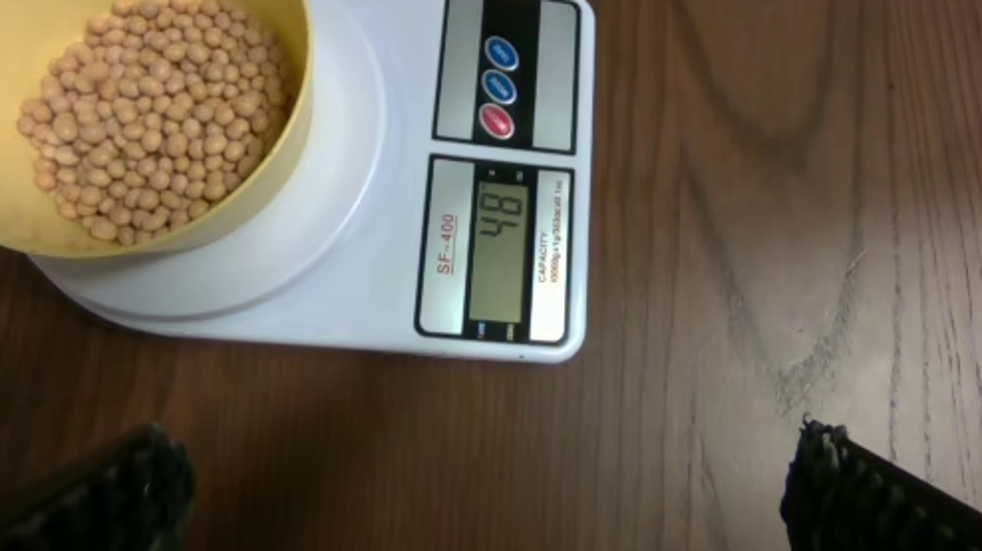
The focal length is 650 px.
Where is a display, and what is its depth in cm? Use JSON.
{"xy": [499, 199], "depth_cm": 24.4}
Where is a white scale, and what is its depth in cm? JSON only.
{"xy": [412, 251], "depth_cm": 23.5}
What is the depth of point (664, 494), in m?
0.237
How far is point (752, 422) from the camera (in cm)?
24.3
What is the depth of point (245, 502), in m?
0.236
